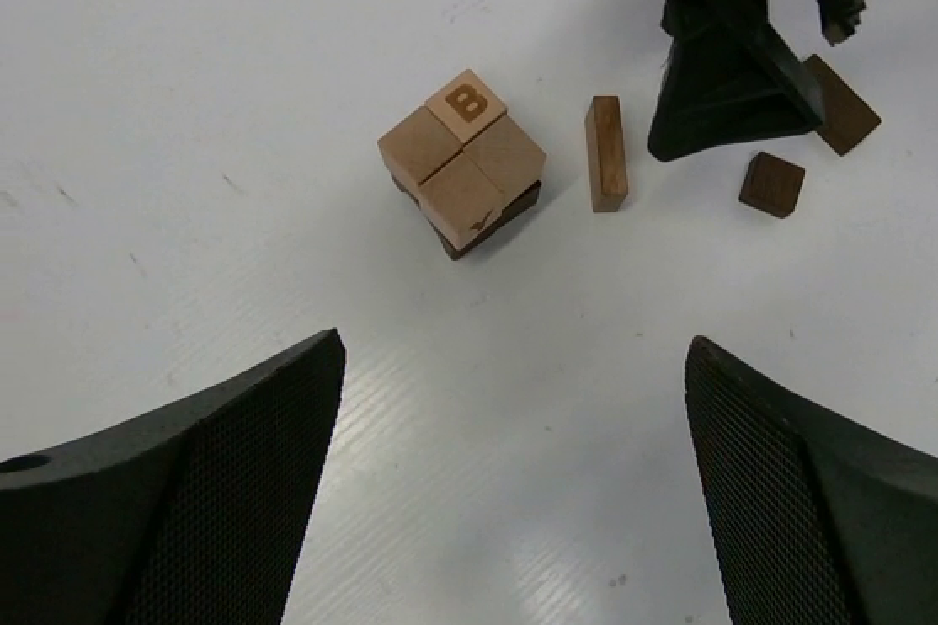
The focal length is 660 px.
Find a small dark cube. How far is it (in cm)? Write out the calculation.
Position in the image: (772, 179)
Edges: (747, 174), (797, 195)
Apparent size = sqrt((797 - 747)^2 + (195 - 174)^2) = 54 px
Actual size ≈ 3.1 cm
Distance from the camera = focal length * actual size / apparent size = 660 * 3.1 / 54 = 37.9 cm
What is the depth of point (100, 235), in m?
0.354
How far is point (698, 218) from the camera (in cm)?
38.7
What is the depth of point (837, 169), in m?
0.403
